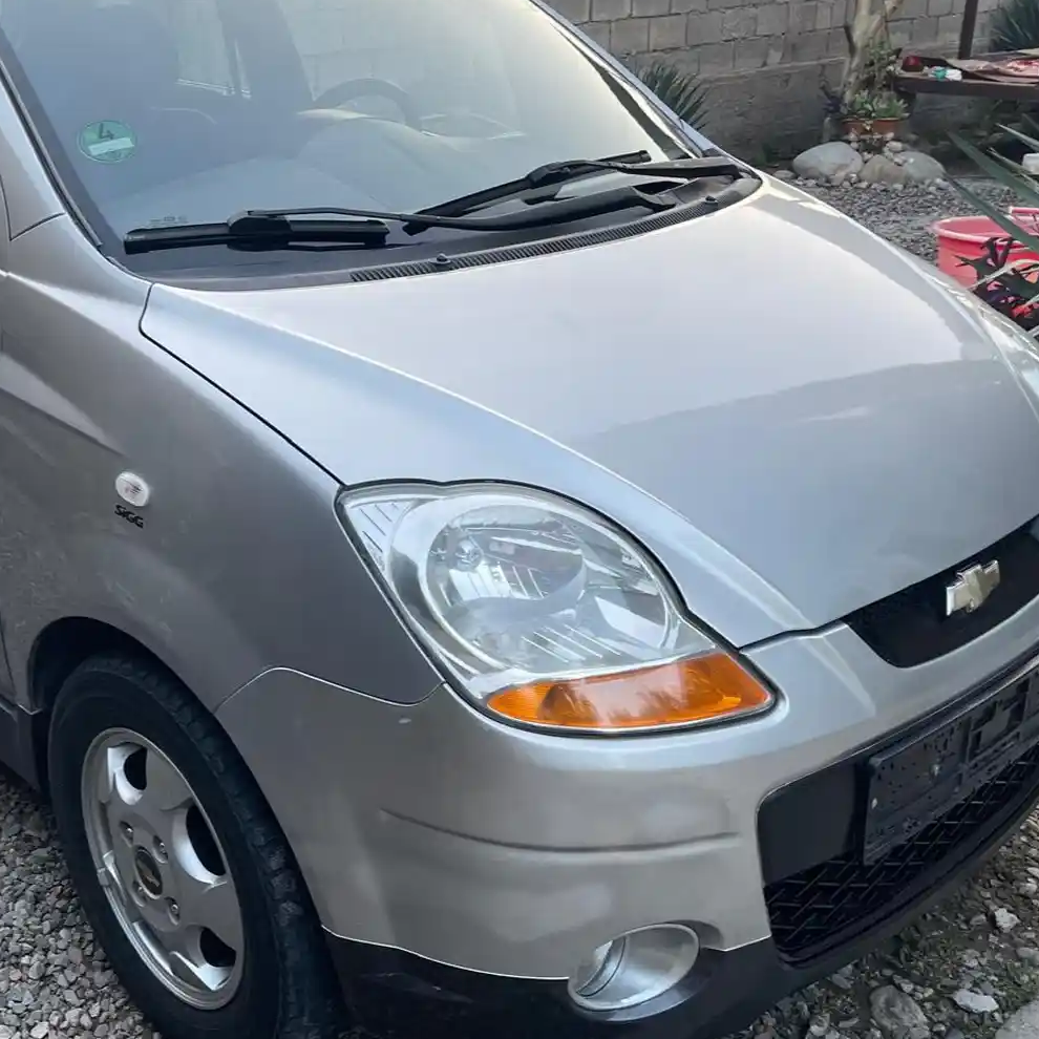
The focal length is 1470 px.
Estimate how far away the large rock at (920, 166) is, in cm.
1020.3
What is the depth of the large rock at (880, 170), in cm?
1010.9
